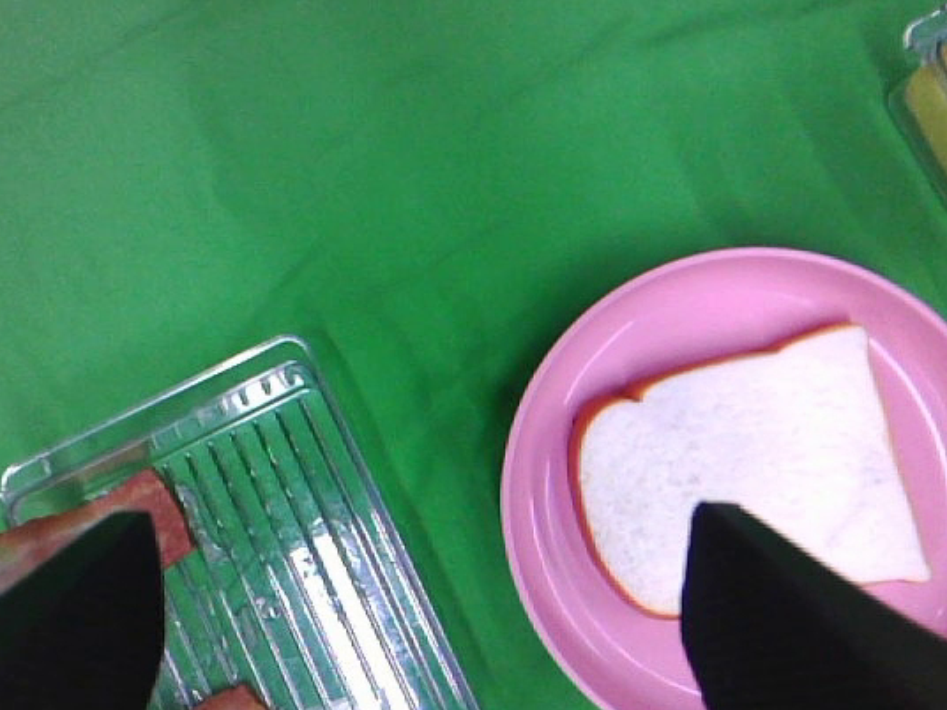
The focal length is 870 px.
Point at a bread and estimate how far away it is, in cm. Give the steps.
Location: (774, 431)
Edges: (587, 531), (891, 449)
Size in the image = sqrt((891 - 587)**2 + (531 - 449)**2) = 315 px
Real size ~ 12.8 cm
Distance from the camera = focal length * real size / size in the image = 870 * 12.8 / 315 = 35.4 cm
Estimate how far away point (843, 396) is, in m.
0.362
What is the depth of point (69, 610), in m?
0.091
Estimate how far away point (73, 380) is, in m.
0.393
